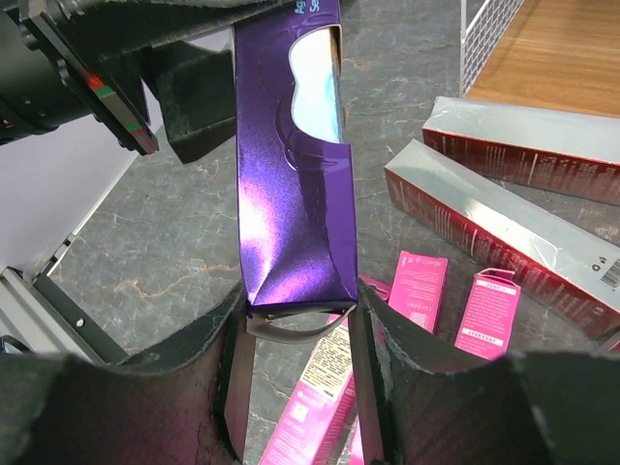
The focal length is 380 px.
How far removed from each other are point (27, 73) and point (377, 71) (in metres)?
0.388

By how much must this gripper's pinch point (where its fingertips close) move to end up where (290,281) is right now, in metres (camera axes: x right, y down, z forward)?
(-0.004, -0.005, -0.027)

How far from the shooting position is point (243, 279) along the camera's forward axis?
12.4cm

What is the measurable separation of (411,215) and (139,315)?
314 mm

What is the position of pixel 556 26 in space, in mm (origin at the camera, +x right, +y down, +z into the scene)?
(254, -211, 383)

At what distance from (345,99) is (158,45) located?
1.134 feet

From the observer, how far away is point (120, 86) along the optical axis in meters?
0.153

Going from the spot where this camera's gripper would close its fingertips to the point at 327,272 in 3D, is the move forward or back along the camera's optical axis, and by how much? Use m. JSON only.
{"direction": "back", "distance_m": 0.027}

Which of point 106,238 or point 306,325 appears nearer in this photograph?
point 306,325

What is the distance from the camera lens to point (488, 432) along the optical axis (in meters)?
0.042

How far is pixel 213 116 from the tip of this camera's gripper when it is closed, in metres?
0.097

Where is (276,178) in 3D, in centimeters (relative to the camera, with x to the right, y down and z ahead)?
(-1.1, -1.9, 13.1)

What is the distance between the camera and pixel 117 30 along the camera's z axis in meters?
0.133

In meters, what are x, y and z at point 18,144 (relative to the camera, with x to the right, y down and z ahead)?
(-0.387, -0.118, 0.501)

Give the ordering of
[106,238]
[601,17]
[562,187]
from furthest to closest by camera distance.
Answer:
[106,238] → [601,17] → [562,187]

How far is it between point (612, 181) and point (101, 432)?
35.1 centimetres

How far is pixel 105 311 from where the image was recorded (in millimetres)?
444

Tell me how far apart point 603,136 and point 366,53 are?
0.977ft

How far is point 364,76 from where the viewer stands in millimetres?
466

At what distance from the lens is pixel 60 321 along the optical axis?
46.7 cm

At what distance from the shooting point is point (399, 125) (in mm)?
414

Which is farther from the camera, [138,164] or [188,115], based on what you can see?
[138,164]

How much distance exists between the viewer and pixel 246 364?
11.2 centimetres

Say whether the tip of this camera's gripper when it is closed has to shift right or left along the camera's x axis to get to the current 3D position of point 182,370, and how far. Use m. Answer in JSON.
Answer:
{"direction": "left", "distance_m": 0.019}

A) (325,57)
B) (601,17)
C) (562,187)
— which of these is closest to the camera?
(325,57)

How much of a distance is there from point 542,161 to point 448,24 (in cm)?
25.3
